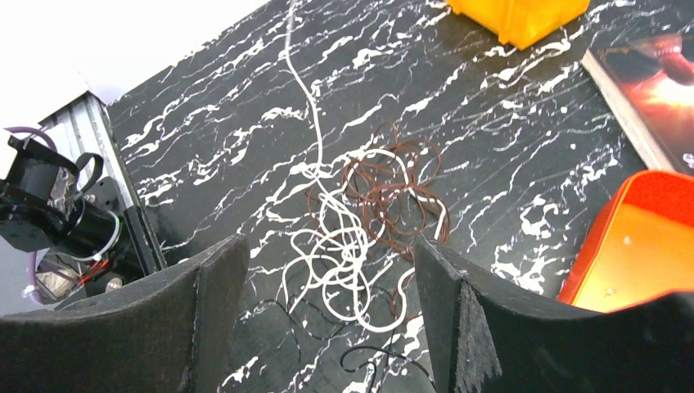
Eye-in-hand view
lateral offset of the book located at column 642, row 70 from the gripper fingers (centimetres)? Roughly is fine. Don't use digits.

Right: thirty-two centimetres.

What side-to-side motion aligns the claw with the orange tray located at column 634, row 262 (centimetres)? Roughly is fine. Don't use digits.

Right: twenty-four centimetres.

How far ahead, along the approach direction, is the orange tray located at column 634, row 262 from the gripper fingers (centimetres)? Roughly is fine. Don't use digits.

Six centimetres.

